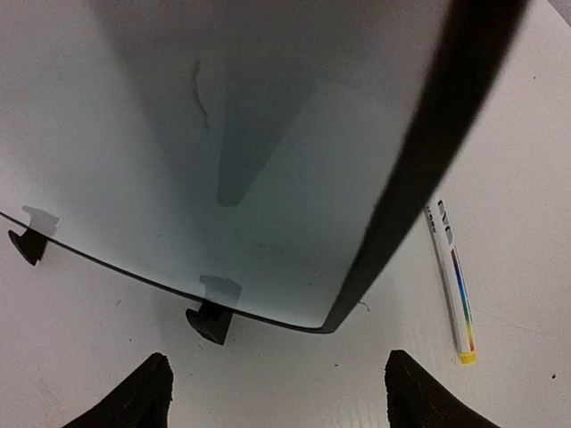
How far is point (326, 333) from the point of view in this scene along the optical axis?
151 mm

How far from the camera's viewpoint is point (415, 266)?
158 millimetres

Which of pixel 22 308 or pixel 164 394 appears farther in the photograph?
pixel 22 308

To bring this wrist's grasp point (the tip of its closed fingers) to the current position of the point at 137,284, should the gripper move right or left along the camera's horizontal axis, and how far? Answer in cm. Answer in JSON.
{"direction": "left", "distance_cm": 9.0}

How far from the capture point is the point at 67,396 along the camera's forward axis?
0.158 metres

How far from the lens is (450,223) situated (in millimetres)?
162

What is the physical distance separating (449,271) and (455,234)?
23 mm

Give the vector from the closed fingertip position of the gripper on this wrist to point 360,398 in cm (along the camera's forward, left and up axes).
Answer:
(4.8, -4.2, -4.8)

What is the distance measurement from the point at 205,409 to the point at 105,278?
0.105 m

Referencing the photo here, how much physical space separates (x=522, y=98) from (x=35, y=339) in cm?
42.4

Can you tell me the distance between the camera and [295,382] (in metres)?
0.149

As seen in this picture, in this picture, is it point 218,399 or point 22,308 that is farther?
point 22,308

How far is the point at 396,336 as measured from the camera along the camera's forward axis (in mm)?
150

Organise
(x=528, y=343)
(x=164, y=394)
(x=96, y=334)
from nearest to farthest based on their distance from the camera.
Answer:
(x=164, y=394), (x=528, y=343), (x=96, y=334)

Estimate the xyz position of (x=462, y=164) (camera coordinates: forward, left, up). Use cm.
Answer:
(17.0, -11.7, 3.2)

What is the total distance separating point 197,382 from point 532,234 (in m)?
0.226

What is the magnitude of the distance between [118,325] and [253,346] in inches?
3.51

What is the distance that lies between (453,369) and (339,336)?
0.235 ft

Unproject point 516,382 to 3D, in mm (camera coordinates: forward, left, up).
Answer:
(130, -146, -103)

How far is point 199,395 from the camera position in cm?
15.3

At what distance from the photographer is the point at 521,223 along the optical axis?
155 mm

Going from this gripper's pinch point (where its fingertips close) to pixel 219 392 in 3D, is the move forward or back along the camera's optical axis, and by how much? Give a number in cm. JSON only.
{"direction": "forward", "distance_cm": 5.8}

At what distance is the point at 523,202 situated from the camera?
0.158 metres

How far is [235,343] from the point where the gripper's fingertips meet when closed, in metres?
0.073

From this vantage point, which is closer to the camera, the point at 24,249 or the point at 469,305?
the point at 469,305

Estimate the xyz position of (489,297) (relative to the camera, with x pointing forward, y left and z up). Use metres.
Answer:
(0.147, -0.124, -0.049)

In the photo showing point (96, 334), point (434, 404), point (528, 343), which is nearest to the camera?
point (434, 404)
